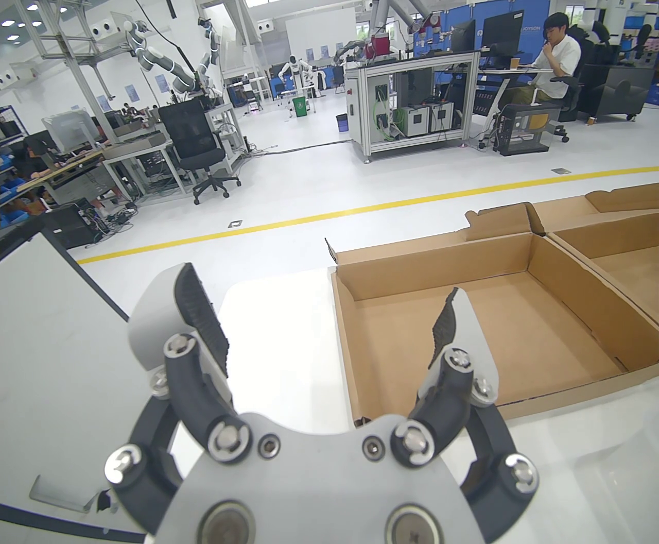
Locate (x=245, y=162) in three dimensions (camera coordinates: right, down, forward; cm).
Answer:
(-117.6, -174.9, 378.1)

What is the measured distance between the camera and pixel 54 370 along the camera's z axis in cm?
36.7

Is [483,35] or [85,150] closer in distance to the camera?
[483,35]

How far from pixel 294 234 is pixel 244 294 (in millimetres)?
1555

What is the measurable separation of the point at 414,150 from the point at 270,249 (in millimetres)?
2277

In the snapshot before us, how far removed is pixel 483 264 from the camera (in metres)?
0.39

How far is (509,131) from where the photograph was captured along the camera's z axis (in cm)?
238.5

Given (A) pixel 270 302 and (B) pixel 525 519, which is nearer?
(B) pixel 525 519

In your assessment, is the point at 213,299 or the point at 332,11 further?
the point at 332,11

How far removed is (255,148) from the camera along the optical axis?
408.1 centimetres

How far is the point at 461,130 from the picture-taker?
2.80 metres

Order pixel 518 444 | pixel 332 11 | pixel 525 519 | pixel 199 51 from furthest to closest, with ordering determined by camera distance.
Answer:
pixel 332 11
pixel 199 51
pixel 518 444
pixel 525 519

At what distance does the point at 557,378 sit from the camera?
258 millimetres

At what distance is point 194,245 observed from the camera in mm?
2131

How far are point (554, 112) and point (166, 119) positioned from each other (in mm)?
4144

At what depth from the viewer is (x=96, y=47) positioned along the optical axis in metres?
2.85

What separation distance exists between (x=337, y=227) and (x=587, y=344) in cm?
172.6

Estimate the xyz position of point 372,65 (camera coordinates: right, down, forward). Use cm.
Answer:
(52.9, -216.1, 243.4)

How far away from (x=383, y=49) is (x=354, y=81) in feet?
1.44

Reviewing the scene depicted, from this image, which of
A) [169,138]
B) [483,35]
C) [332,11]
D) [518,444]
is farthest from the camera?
[332,11]

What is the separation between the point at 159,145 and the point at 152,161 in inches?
28.60

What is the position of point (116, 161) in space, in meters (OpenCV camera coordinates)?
(-2.611, -1.447, 2.979)

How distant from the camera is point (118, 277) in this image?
6.495 feet
